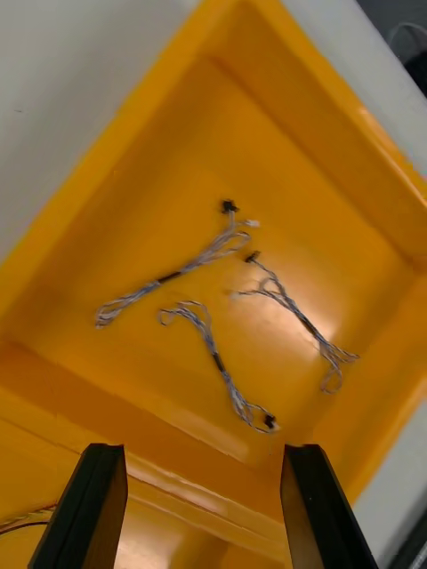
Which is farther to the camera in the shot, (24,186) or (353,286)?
(353,286)

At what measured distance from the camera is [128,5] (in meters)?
0.250

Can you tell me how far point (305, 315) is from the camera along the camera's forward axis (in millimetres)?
337

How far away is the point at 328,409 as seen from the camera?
1.196ft

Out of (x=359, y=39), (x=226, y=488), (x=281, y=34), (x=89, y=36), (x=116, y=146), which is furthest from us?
(x=359, y=39)

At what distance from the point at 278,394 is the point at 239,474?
81 mm

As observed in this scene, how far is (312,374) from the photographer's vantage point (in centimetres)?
35.1

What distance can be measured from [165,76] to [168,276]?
143 millimetres

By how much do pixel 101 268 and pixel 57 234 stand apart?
7.4 cm

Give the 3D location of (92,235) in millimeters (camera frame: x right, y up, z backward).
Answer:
(-85, 37, -265)

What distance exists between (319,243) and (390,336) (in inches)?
5.09

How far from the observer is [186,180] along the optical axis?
281 millimetres

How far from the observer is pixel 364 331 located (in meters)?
0.366

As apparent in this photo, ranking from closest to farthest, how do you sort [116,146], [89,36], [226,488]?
1. [116,146]
2. [89,36]
3. [226,488]

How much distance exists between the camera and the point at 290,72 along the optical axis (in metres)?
0.244

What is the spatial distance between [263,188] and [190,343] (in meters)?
0.148

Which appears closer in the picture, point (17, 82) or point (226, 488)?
point (17, 82)

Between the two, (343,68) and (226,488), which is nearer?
(226,488)

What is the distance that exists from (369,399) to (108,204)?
0.979 ft

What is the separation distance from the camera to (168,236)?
28.3 centimetres

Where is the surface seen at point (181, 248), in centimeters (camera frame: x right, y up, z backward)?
(-2.0, 2.9, -28.8)

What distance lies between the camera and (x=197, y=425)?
0.319 metres

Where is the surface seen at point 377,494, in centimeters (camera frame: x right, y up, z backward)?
(20.7, -25.4, -41.8)
